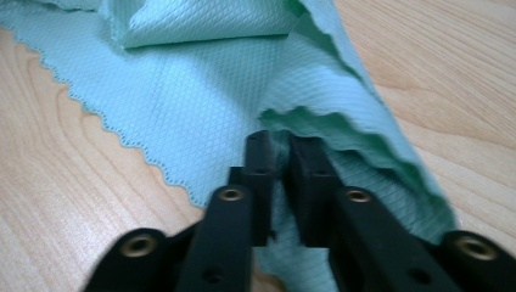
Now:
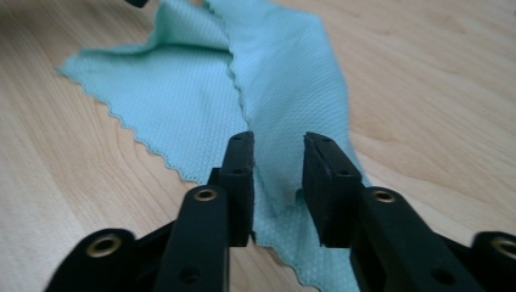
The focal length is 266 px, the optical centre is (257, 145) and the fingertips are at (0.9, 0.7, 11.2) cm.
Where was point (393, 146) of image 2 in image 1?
[415, 95]
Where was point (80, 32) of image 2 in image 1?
out of view
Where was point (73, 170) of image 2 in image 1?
[0, 159]
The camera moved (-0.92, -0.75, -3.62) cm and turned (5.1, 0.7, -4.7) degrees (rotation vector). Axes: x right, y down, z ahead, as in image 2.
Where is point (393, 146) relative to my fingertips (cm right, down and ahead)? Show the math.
In image 1: (415, 95)
Lens distortion: small
Without the rotation = (415, 95) rotated by (-5.1, -0.7, 4.7) degrees = (412, 132)
Parallax in x = 412 - 393 = 19 px
Pixels from centre = 412 - 257 = 155 px
Depth = (focal length * move right - pixels from centre * move ahead) / parallax = (266 * (-0.92) - 155 * (-3.62)) / 19 = (-244.72 - (-561.1)) / 19 = 316.38 / 19 = 16.7 cm
Right of the camera = (x - centre x) * depth / focal length = (393 - 257) * 16.7 / 266 = 8.5 cm
Down from the camera = (y - centre y) * depth / focal length = (146 - 145) * 16.7 / 266 = 0.1 cm
Offset = (right, down, depth) - fingertips = (8.5, 0.1, 16.7) - (0.9, 0.7, 11.2) = (7.6, -0.6, 5.5) cm
If I closed now, would that point be between the fingertips? no
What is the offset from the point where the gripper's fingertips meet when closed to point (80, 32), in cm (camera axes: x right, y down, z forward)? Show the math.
In image 1: out of view, so can't triangulate
Estimated depth ~ 20.8 cm
Right of the camera ~ -14.0 cm
Down from the camera ~ -9.0 cm
Offset = (right, down, depth) - fingertips = (-14.0, -9.0, 20.8) - (0.9, 0.7, 11.2) = (-14.9, -9.7, 9.6) cm
If I closed now, would that point be between the fingertips? no
